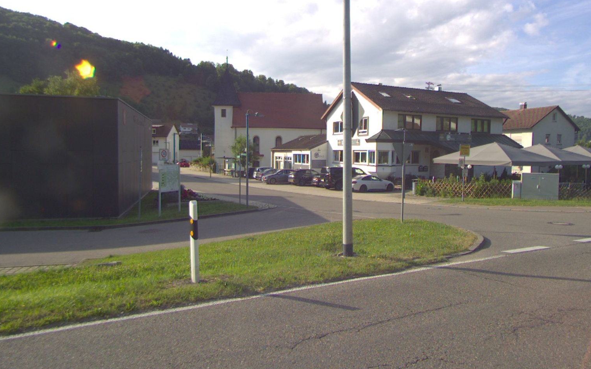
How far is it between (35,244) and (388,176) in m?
28.4

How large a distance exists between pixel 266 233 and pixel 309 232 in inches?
50.2

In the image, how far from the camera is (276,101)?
6962 cm

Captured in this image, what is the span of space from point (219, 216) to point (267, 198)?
7269 mm

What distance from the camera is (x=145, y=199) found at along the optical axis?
24879 millimetres

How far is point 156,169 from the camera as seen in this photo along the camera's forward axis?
17.7 meters

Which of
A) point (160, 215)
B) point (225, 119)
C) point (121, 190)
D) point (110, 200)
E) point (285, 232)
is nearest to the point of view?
point (285, 232)

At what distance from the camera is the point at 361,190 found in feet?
99.3

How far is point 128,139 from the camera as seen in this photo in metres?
22.3

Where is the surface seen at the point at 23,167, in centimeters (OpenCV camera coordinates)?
(-1275, -75, 1769)

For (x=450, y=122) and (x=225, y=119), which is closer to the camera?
(x=450, y=122)

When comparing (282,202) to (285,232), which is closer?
(285,232)

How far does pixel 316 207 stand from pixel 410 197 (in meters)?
8.88

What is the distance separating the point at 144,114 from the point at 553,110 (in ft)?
160

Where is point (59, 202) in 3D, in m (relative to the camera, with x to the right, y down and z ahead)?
(-11.31, 0.84, 18.18)

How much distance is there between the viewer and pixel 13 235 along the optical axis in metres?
13.6

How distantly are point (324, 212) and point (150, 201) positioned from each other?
12.2 metres

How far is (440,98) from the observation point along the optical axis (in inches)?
1584

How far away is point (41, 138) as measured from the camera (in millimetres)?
17706

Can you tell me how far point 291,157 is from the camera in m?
47.9

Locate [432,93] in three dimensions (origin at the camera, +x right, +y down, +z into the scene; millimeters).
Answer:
(15046, -9700, 42371)

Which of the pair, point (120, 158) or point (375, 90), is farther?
point (375, 90)

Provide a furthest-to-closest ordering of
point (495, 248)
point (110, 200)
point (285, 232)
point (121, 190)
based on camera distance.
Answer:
point (121, 190) > point (110, 200) > point (285, 232) > point (495, 248)
